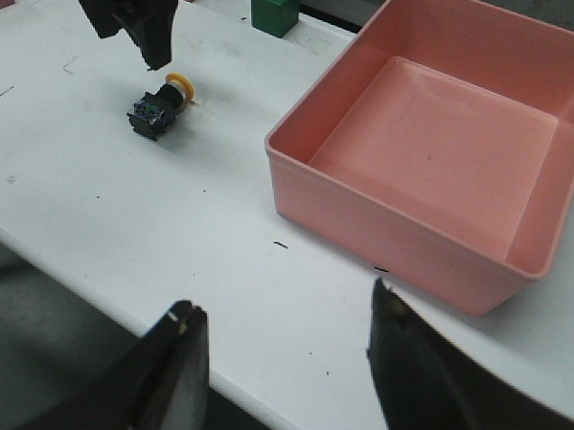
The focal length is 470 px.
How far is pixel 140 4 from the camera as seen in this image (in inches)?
15.50

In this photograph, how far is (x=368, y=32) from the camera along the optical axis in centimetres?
50.1

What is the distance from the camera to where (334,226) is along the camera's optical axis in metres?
0.43

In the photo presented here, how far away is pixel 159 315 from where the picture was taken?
0.41 metres

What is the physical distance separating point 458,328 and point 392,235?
0.352ft

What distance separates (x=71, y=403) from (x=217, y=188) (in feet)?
1.41

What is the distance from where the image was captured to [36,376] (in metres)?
1.10

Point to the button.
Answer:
[160, 106]

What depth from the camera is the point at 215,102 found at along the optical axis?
568 millimetres

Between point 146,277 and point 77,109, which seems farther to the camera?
point 77,109

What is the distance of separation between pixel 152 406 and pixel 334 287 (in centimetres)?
36.6

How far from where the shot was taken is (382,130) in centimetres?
54.5

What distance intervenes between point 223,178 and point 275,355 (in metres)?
0.20

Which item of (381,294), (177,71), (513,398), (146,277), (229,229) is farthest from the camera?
(177,71)

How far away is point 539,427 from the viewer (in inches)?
2.46

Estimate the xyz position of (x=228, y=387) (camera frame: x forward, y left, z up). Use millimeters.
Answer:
(384, 47, -138)

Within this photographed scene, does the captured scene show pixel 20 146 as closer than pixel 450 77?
Yes

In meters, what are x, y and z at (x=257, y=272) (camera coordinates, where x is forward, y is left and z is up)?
(0.441, 0.028, -0.054)
